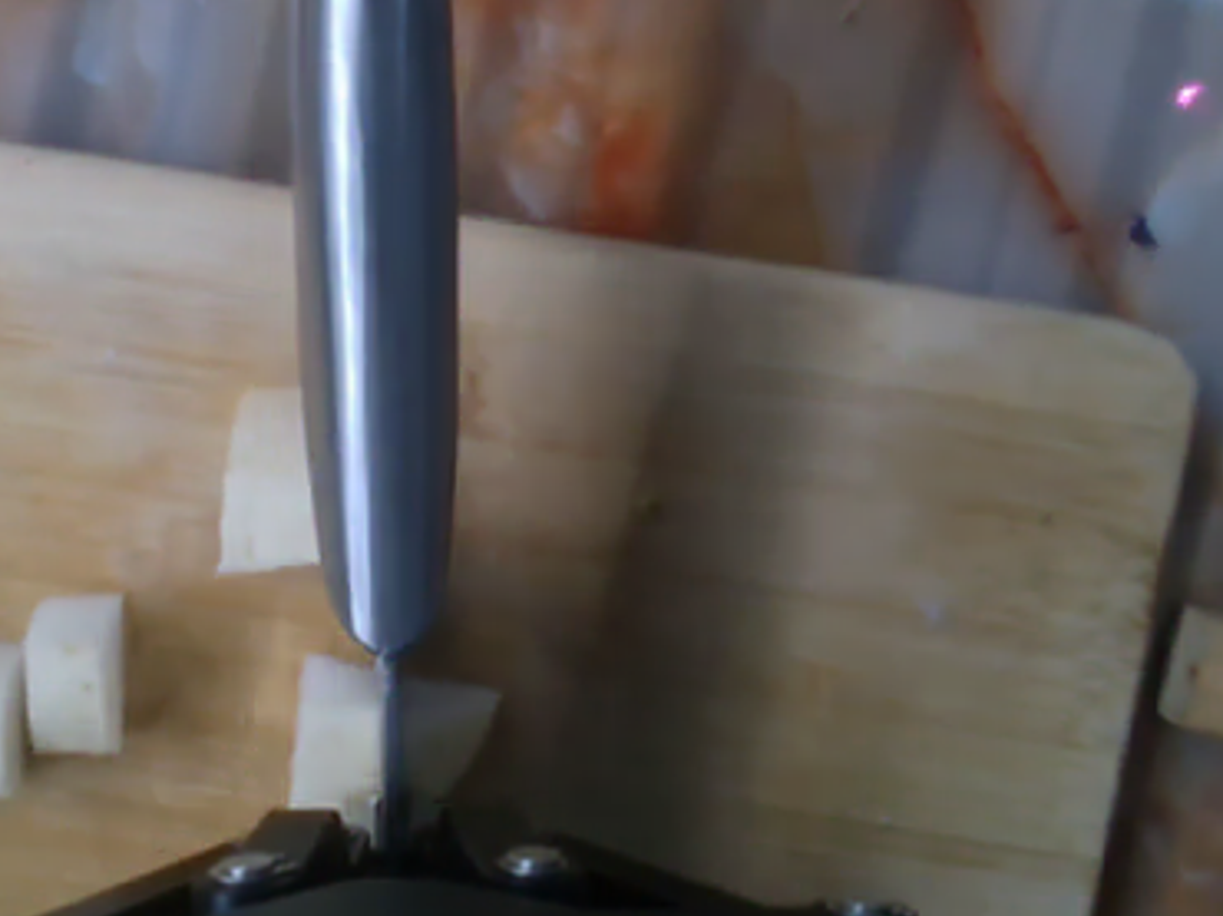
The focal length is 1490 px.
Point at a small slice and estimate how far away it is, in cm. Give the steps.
Location: (74, 629)
Edge pixels: (74, 600), (74, 752)
Size in the image = 752 - 600 = 152 px
Physical size ≈ 2.6 cm
Depth = focal length × physical size / size in the image = 1490 × 2.6 / 152 = 25.5 cm
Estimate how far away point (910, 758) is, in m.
0.274
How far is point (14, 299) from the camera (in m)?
0.270
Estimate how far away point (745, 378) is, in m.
0.269
